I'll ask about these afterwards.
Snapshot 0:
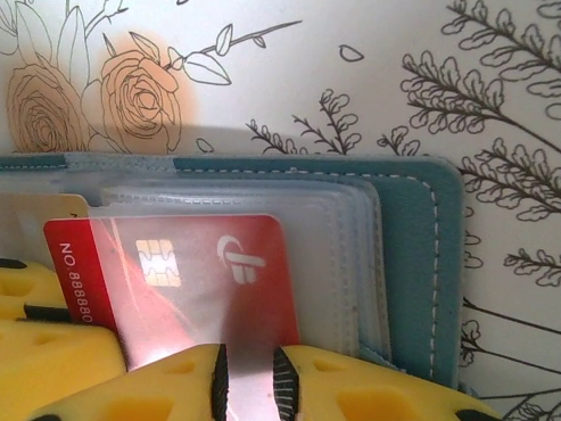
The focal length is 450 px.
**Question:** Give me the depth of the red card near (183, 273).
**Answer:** 10 cm

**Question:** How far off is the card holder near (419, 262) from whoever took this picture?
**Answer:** 8 cm

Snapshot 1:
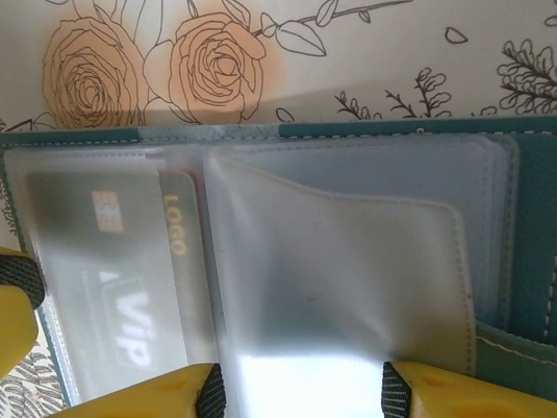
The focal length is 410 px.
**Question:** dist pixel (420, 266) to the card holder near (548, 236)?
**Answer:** 2 cm

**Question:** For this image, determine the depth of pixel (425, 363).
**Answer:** 8 cm

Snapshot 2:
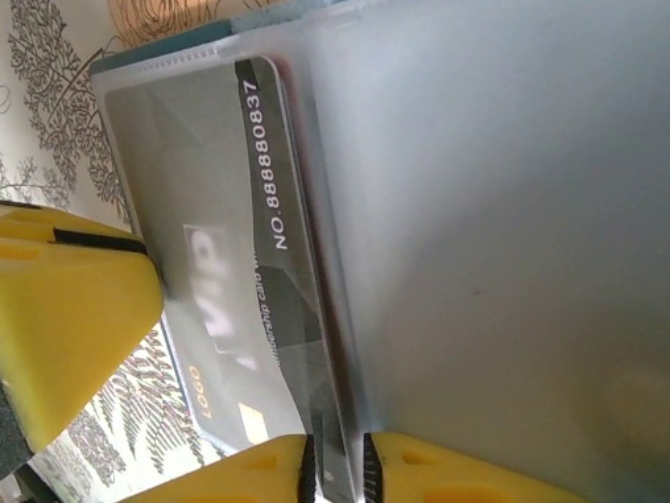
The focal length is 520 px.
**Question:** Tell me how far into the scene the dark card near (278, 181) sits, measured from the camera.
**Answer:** 8 cm

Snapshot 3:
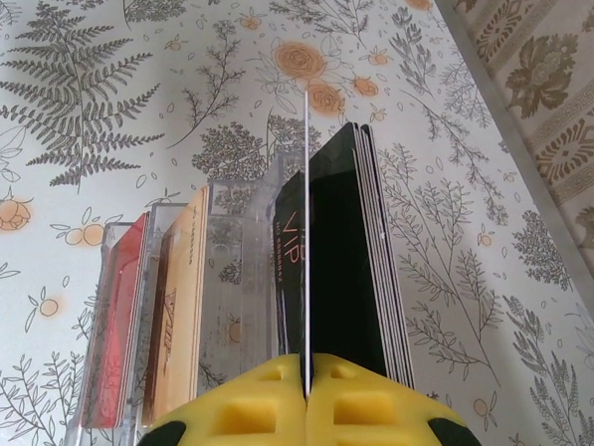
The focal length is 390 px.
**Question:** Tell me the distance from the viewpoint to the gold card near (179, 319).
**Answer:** 14 cm

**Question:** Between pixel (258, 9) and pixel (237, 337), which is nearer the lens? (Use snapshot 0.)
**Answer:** Pixel (258, 9)

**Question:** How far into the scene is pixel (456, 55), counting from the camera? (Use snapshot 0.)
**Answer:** 6 cm

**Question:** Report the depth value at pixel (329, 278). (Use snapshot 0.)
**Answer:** 8 cm

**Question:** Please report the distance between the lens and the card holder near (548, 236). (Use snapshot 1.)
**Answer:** 7 cm

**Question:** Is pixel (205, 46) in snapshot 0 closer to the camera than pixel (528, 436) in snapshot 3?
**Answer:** Yes

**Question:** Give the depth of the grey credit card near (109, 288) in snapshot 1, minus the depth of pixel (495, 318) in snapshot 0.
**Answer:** 4 cm

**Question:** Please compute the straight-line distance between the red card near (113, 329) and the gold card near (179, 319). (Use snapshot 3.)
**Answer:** 4 cm

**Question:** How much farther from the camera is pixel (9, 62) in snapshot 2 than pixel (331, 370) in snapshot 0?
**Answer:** 9 cm

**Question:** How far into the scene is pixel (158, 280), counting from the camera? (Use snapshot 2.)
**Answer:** 12 cm

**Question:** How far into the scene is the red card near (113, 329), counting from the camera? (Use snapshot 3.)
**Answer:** 16 cm

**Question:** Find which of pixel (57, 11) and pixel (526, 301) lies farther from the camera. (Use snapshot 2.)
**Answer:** Pixel (57, 11)

